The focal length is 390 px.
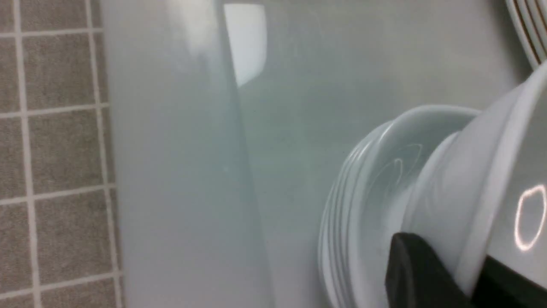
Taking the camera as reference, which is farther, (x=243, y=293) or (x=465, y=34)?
(x=465, y=34)

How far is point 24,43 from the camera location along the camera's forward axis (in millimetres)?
220

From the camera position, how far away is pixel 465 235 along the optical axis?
104mm

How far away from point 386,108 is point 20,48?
0.221 m

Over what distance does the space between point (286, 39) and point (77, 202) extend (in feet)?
0.515

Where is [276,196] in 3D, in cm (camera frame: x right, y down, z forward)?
(-0.3, 2.1, 22.9)

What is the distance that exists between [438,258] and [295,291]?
0.131 meters

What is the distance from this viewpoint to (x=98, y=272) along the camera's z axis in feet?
0.667

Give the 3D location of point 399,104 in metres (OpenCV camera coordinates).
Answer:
(0.079, -0.038, 0.258)

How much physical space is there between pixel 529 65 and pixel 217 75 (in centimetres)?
22.4

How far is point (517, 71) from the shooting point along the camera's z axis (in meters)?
0.279

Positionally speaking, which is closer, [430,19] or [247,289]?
[247,289]

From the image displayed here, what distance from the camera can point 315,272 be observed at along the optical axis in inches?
8.83

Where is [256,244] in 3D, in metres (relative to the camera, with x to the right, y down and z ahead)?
(-0.014, 0.047, 0.222)

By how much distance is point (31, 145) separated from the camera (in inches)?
8.29

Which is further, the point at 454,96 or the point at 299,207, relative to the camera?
the point at 454,96

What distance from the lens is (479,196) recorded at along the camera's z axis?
10.4 centimetres

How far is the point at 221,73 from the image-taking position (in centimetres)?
24.0

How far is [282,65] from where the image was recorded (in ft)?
0.811

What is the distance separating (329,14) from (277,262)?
165 mm

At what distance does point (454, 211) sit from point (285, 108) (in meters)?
0.148
